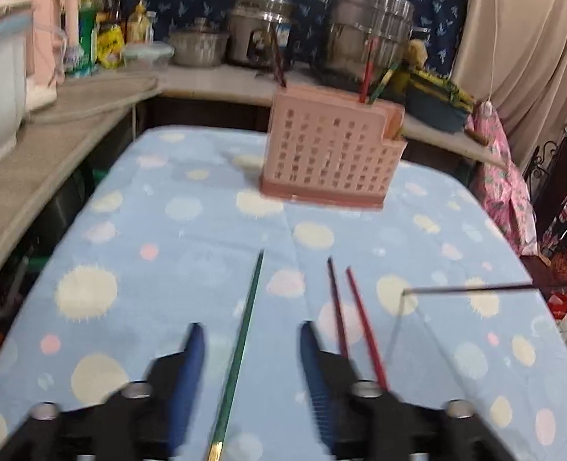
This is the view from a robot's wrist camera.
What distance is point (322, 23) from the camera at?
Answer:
about 1083 mm
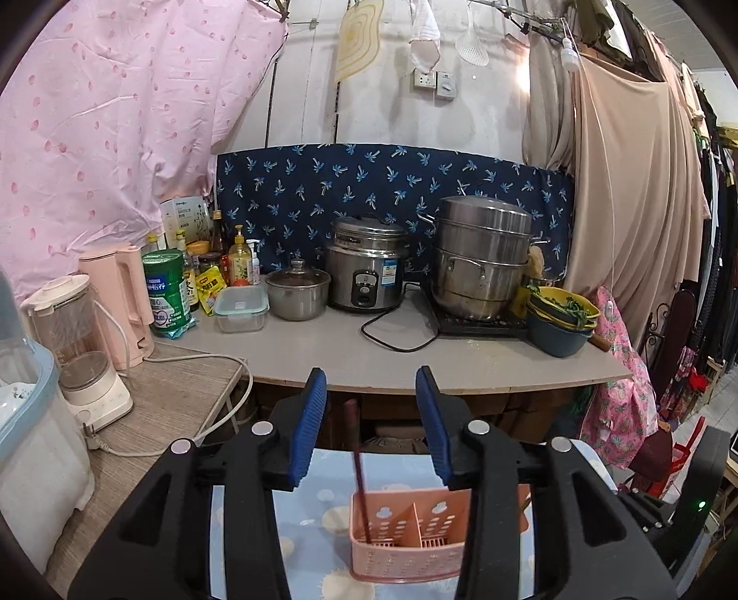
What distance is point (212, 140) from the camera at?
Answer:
about 797 mm
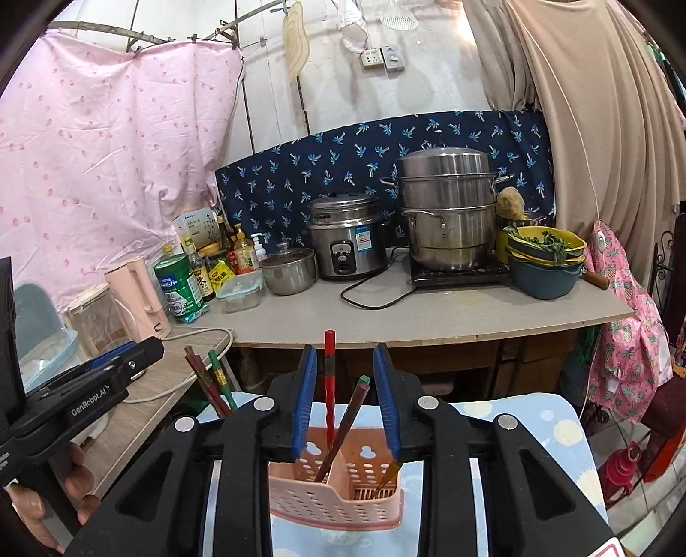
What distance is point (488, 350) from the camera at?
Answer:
about 620 mm
